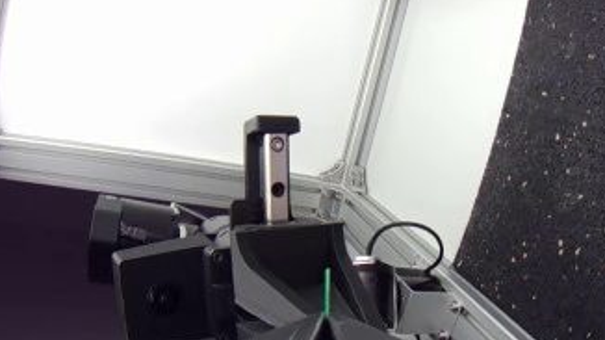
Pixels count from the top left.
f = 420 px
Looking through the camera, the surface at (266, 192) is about 0.184 m away.
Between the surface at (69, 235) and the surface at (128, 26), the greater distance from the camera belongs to the surface at (69, 235).
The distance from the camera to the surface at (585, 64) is 0.338 m.
